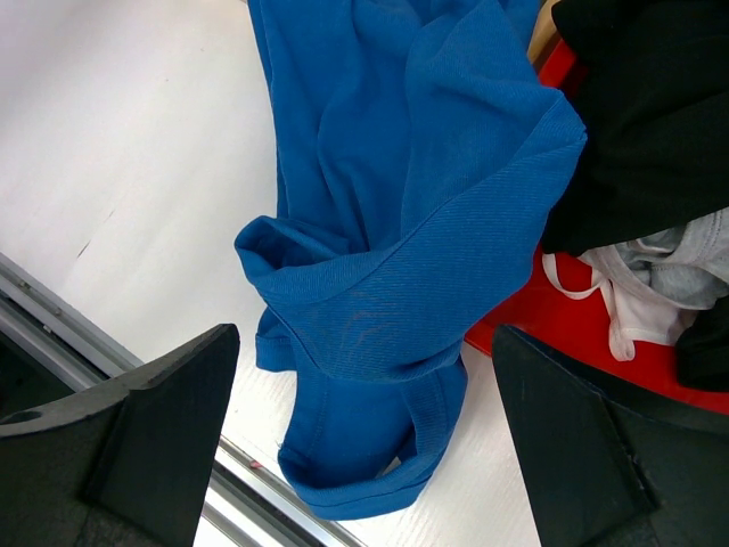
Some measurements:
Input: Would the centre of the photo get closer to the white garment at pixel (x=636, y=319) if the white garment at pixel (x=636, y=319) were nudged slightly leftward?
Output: yes
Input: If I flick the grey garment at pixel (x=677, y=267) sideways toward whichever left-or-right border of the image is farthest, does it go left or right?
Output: left
